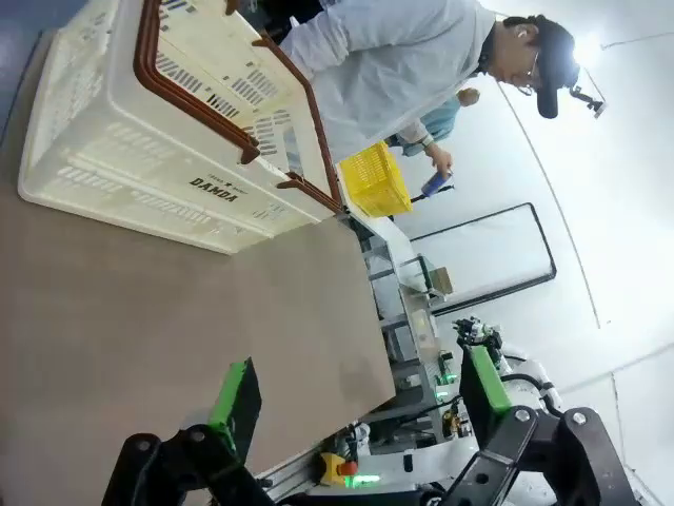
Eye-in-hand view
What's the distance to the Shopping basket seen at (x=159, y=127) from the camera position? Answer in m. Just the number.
0.272
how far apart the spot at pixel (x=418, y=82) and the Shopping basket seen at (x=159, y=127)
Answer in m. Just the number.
0.803
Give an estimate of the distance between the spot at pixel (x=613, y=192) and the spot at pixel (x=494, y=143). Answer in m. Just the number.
1.538
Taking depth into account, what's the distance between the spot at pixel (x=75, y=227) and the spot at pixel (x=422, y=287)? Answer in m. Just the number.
3.157
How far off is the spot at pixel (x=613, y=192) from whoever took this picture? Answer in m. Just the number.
3.461
